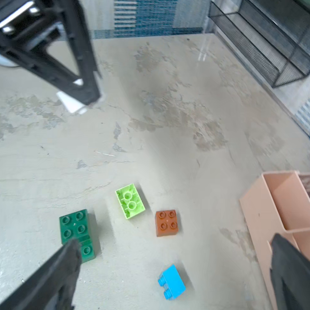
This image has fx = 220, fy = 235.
> the move, not forward, that aims the claw at the light blue brick seen at [172, 282] in cm?
left: 0.6 cm; down: 19.8 cm
> Depth estimate for the light blue brick seen at [172, 282], please. Use cm.
approx. 27.9 cm
